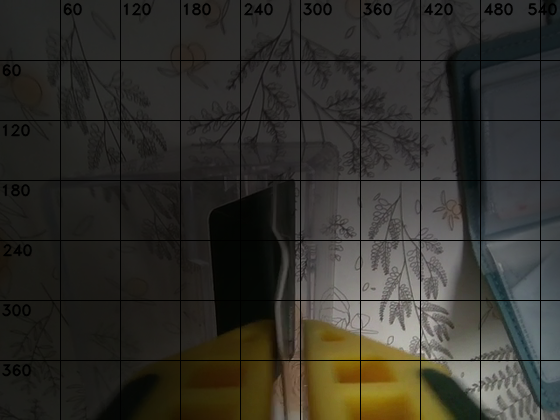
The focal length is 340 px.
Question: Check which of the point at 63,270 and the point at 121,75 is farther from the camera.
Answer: the point at 63,270

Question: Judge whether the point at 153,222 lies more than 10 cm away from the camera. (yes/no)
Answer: yes

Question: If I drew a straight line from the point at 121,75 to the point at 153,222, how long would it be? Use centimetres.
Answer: roughly 6.0 cm

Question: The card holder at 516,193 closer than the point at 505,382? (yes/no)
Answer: yes

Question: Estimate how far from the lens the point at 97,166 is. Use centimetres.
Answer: Maybe 13.8 cm.

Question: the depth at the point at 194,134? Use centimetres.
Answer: Approximately 13.8 cm.

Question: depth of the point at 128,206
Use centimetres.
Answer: Maybe 14.4 cm.

